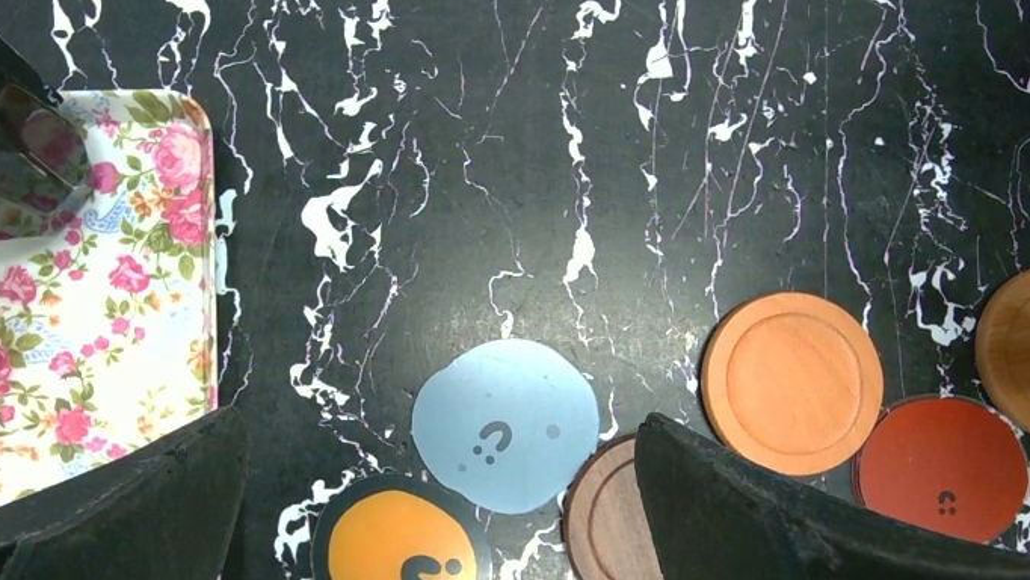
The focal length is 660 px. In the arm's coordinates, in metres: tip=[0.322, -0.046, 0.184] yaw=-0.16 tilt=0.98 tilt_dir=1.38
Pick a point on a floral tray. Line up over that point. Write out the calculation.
Floral tray: at (91, 296)
Where the gripper would land: (430, 415)
Gap right in the image ≈ -0.163 m
Gap up in the image ≈ 0.057 m
Image right, in the arm's axes = (cos(yaw), sin(yaw)) = (cos(-0.16), sin(-0.16)) = (0.987, -0.159)
Image up, in the arm's axes = (-sin(yaw), cos(yaw)) = (0.159, 0.987)
Move = gap right * image right + gap up * image up = -0.163 * (0.987, -0.159) + 0.057 * (0.159, 0.987) = (-0.152, 0.082) m
New position = tip + move = (0.322, -0.046) + (-0.152, 0.082) = (0.170, 0.036) m
Distance to move = sqrt((-0.152)^2 + 0.082^2) = 0.173 m
Lined up before the move (within 0.02 m)? 0.173 >= 0.02, so no
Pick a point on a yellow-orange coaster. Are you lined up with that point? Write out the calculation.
Yellow-orange coaster: at (402, 556)
Where the gripper would land: (430, 415)
Gap right in the image ≈ -0.013 m
Gap up in the image ≈ -0.067 m
Image right, in the arm's axes = (cos(yaw), sin(yaw)) = (cos(-0.16), sin(-0.16)) = (0.987, -0.159)
Image up, in the arm's axes = (-sin(yaw), cos(yaw)) = (0.159, 0.987)
Move = gap right * image right + gap up * image up = -0.013 * (0.987, -0.159) + (-0.067) * (0.159, 0.987) = (-0.023, -0.064) m
New position = tip + move = (0.322, -0.046) + (-0.023, -0.064) = (0.299, -0.110) m
Distance to move = sqrt((-0.023)^2 + (-0.064)^2) = 0.068 m
Lined up (within 0.02 m)? 0.068 >= 0.02, so no
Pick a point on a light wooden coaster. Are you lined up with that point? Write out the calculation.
Light wooden coaster: at (1029, 311)
Where the gripper would land: (430, 415)
Gap right in the image ≈ 0.301 m
Gap up in the image ≈ 0.052 m
Image right, in the arm's axes = (cos(yaw), sin(yaw)) = (cos(-0.16), sin(-0.16)) = (0.987, -0.159)
Image up, in the arm's axes = (-sin(yaw), cos(yaw)) = (0.159, 0.987)
Move = gap right * image right + gap up * image up = 0.301 * (0.987, -0.159) + 0.052 * (0.159, 0.987) = (0.305, 0.003) m
New position = tip + move = (0.322, -0.046) + (0.305, 0.003) = (0.627, -0.043) m
Distance to move = sqrt(0.305^2 + 0.003^2) = 0.305 m
Lined up (within 0.02 m)? 0.305 >= 0.02, so no
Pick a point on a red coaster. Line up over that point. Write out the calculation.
Red coaster: at (940, 465)
Where the gripper would land: (430, 415)
Gap right in the image ≈ 0.253 m
Gap up in the image ≈ -0.025 m
Image right, in the arm's axes = (cos(yaw), sin(yaw)) = (cos(-0.16), sin(-0.16)) = (0.987, -0.159)
Image up, in the arm's axes = (-sin(yaw), cos(yaw)) = (0.159, 0.987)
Move = gap right * image right + gap up * image up = 0.253 * (0.987, -0.159) + (-0.025) * (0.159, 0.987) = (0.246, -0.065) m
New position = tip + move = (0.322, -0.046) + (0.246, -0.065) = (0.568, -0.111) m
Distance to move = sqrt(0.246^2 + (-0.065)^2) = 0.254 m
Lined up before the move (within 0.02 m)? 0.254 >= 0.02, so no
